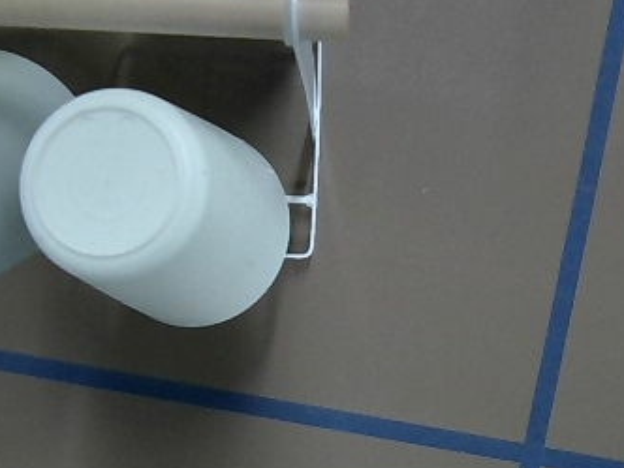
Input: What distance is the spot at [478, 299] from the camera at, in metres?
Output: 0.411 metres
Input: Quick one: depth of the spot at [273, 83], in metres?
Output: 0.417 metres
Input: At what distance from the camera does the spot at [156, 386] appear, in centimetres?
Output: 41.4 centimetres
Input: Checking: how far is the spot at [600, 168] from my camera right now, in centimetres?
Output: 41.2 centimetres
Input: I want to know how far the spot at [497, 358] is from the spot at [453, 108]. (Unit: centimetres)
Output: 12.1 centimetres
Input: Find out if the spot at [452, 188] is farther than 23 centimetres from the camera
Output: yes
